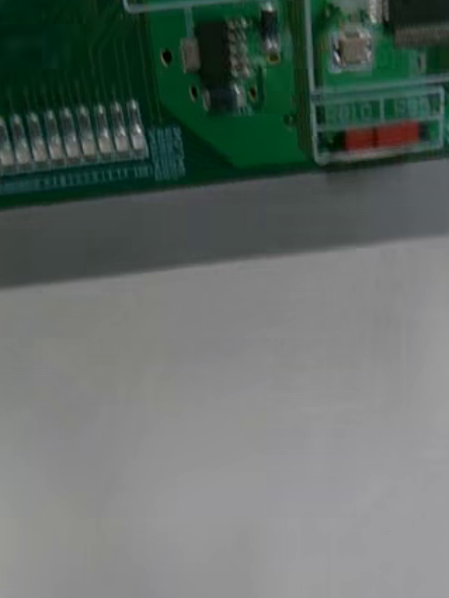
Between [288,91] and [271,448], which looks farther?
[271,448]

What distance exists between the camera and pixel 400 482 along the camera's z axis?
24.1cm

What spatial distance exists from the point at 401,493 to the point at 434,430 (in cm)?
3.3

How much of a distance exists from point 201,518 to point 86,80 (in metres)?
0.216

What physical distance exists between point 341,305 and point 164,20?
17.4 centimetres

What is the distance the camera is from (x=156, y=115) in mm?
68

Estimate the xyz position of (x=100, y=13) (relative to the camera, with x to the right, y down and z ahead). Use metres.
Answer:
(-0.014, -0.032, 0.064)

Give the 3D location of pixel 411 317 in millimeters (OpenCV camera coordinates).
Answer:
(78, 8, 229)

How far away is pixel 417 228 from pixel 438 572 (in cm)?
24.2

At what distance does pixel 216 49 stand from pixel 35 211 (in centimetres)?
2.9

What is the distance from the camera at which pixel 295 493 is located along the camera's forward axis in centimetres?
24.1

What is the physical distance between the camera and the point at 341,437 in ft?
0.778

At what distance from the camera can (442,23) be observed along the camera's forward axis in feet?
0.215

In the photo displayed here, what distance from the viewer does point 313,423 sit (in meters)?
0.236

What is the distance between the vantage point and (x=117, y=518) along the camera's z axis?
0.243m

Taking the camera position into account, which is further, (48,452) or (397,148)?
(48,452)

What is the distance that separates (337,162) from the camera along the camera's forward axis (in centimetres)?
7.0

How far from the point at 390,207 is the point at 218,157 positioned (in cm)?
2.3

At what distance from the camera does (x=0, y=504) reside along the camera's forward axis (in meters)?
0.240

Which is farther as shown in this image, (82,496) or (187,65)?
(82,496)

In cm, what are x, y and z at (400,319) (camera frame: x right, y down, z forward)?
(7.3, 0.9, 22.9)
